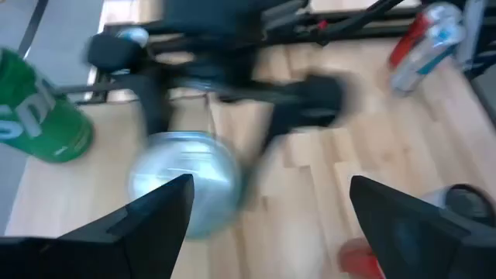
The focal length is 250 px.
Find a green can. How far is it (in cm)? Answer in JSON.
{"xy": [45, 127], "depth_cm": 21.4}
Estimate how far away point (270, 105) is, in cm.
16.2
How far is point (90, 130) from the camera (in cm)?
27.3
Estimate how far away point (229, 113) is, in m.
0.471
